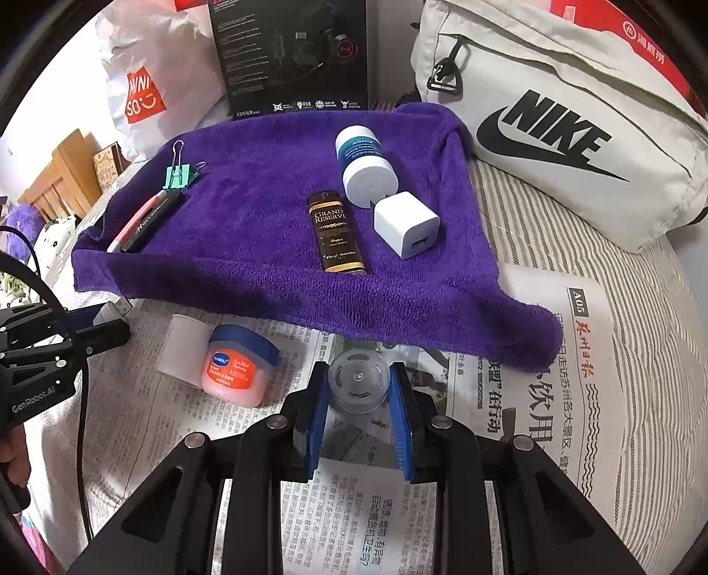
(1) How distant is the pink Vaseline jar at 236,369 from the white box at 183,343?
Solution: approx 3.3 centimeters
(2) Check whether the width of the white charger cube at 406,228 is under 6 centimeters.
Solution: Yes
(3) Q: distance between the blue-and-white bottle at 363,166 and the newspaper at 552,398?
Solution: My estimate is 17.5 centimeters.
